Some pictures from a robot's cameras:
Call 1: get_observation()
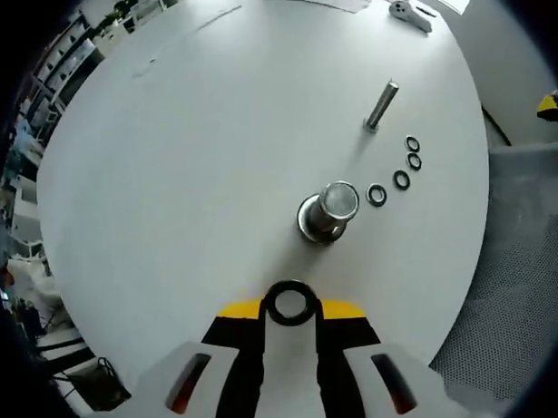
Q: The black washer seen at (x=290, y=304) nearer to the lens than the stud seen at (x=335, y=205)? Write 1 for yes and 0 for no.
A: 0
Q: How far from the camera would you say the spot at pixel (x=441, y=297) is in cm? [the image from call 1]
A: 12.7
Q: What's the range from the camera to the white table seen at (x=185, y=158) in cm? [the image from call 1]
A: 16.9
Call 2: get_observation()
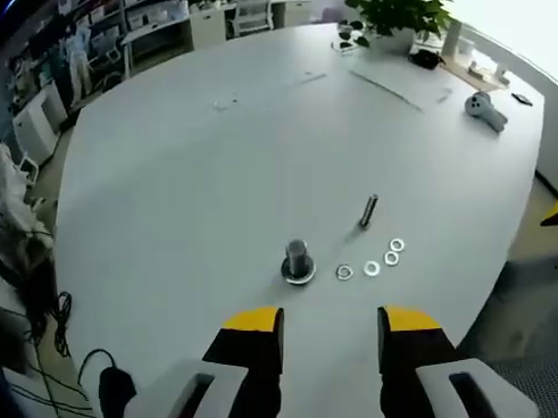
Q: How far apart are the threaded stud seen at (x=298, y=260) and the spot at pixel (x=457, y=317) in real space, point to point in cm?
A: 21.0
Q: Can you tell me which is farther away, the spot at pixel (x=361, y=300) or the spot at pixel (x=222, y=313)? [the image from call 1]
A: spot at pixel (x=361, y=300)
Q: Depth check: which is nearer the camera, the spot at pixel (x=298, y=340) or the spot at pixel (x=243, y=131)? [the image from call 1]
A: spot at pixel (x=298, y=340)
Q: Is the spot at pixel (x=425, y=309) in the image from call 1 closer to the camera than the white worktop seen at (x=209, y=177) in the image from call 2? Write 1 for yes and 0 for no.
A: 1
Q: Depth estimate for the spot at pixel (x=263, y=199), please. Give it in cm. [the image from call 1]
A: 15.6
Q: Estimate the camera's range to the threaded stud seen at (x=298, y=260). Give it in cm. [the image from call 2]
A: 22.2
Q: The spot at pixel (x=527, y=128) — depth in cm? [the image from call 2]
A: 44.7
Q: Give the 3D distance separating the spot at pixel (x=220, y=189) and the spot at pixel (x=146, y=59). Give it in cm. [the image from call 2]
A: 478.0
